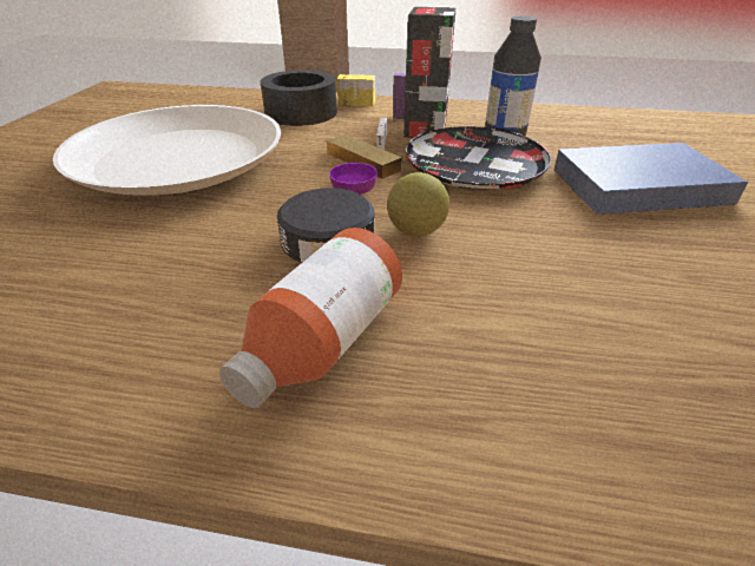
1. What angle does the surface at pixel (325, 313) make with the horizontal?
About 43°.
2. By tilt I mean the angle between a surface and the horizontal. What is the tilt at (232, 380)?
About 90°.
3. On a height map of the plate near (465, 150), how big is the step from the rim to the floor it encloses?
About 13 millimetres.
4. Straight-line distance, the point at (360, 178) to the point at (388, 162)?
About 37 millimetres.
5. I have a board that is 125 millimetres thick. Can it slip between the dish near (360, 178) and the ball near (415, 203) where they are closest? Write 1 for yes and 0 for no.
0
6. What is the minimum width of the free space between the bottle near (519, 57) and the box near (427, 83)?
About 53 millimetres.
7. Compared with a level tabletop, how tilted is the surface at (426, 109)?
About 90°.
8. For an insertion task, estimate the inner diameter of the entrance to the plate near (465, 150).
About 164 millimetres.
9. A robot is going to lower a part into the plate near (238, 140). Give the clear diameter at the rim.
About 239 millimetres.
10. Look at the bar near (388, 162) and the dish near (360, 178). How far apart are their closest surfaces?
About 8 millimetres.
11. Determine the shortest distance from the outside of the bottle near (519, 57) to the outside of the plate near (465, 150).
About 10 millimetres.
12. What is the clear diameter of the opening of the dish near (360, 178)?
About 50 millimetres.
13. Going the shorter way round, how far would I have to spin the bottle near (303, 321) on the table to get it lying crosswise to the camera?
About 60°.
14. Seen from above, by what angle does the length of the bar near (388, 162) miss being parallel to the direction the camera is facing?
About 43°.
